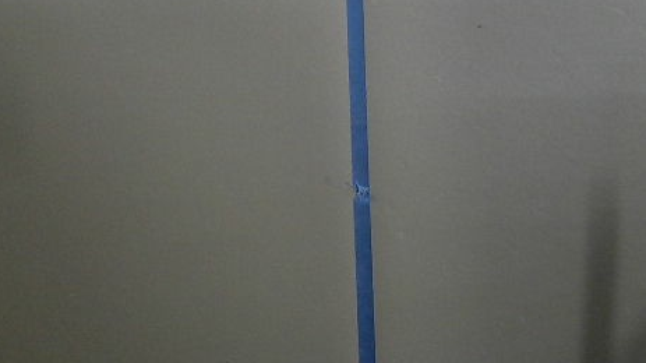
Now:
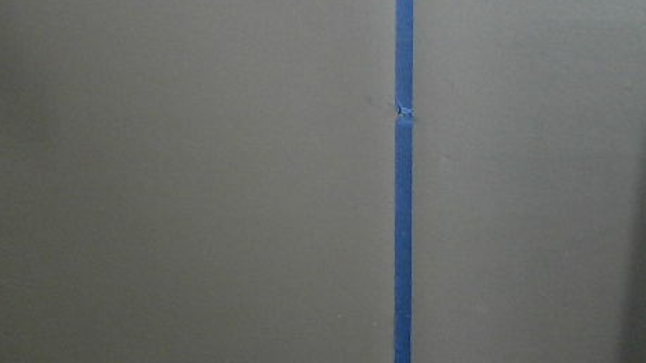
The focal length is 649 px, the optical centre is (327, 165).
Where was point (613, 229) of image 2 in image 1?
[565, 294]
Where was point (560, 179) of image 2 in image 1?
[512, 248]
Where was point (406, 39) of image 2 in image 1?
[360, 121]
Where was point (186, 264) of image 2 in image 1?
[157, 344]
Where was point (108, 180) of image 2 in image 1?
[79, 266]
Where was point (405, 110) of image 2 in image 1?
[362, 189]
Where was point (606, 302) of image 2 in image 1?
out of view
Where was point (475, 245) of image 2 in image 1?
[434, 314]
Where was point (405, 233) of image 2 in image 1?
[367, 306]
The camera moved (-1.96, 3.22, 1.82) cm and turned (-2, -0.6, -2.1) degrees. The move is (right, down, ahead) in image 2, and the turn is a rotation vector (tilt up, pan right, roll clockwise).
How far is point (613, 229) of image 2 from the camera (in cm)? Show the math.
Match in image 1: (565, 294)
Lens distortion: small
Without the rotation = (565, 294) rotated by (2, 0.6, 2.1) degrees = (567, 280)
Shift in y = 280 − 229 = 51 px
Pixels from centre = 280 − 165 = 115 px
Depth = (focal length × move down − pixels from centre × move ahead) ÷ shift = (649 × 3.22 − 115 × 1.82) ÷ 51 = (2089.78 − 209.3) ÷ 51 = 1880.48 ÷ 51 = 36.9 cm
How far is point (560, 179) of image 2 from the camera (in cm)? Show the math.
Match in image 1: (512, 248)
Lens distortion: small
Without the rotation = (512, 248) rotated by (2, 0.6, 2.1) degrees = (516, 232)
Shift in y = 232 − 179 = 53 px
Pixels from centre = 232 − 165 = 67 px
Depth = (focal length × move down − pixels from centre × move ahead) ÷ shift = (649 × 3.22 − 67 × 1.82) ÷ 53 = (2089.78 − 121.94) ÷ 53 = 1967.84 ÷ 53 = 37.1 cm
